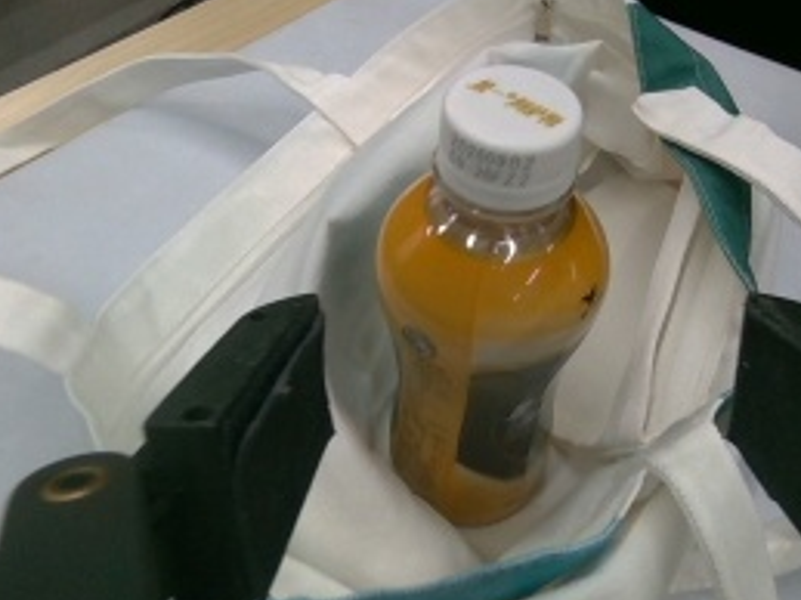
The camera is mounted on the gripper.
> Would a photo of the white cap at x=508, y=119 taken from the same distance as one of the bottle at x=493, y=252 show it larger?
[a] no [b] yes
[a]
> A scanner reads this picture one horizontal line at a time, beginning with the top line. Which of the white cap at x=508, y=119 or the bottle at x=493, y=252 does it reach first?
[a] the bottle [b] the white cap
[b]
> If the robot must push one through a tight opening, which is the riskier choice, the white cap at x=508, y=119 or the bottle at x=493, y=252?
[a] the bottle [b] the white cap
[a]
